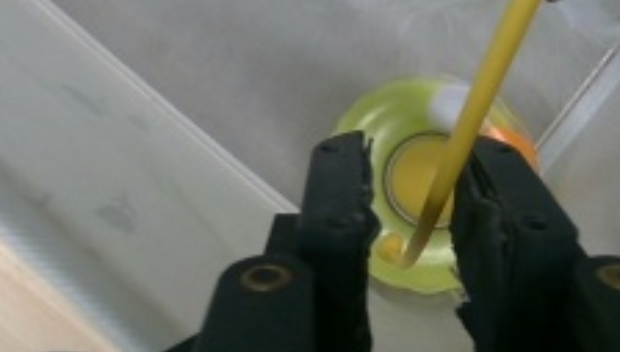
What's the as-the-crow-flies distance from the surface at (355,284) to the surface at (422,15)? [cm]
I'd say 22.0cm.
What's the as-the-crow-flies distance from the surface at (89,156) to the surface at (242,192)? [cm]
I'd say 10.5cm.
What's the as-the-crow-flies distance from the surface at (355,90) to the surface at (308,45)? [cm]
I'd say 3.1cm.
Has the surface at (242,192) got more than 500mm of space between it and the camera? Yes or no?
no
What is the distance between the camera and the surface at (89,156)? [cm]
18.1cm.
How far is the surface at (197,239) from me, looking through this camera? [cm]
Around 18.3cm.
